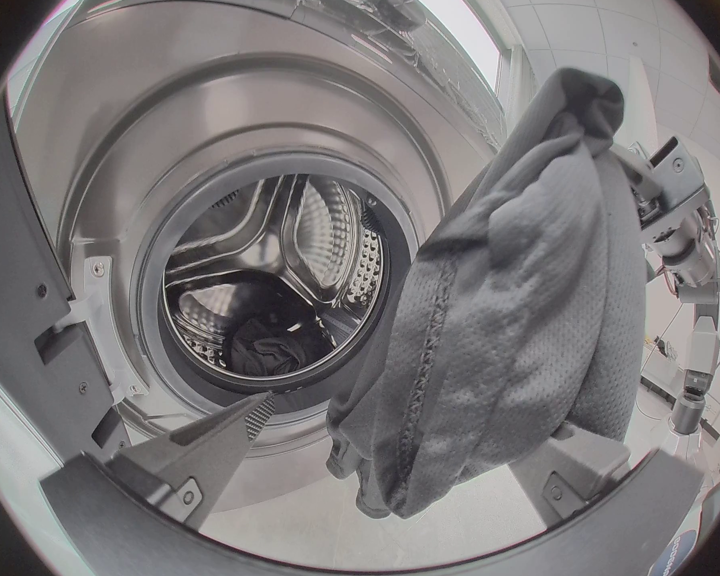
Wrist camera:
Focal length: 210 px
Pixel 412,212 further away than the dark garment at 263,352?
no
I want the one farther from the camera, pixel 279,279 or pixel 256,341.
pixel 279,279
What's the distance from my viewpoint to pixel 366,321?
36.4 centimetres
